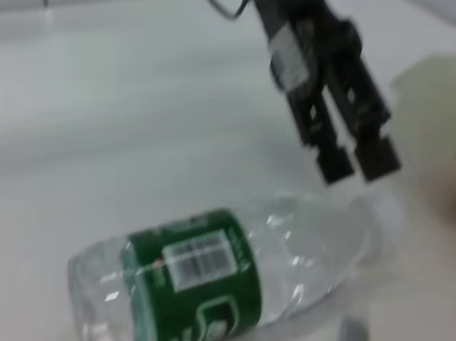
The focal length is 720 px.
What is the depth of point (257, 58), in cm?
70.9
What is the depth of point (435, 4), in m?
0.803
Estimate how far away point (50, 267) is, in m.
0.427
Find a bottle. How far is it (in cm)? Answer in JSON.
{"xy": [176, 287], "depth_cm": 32.6}
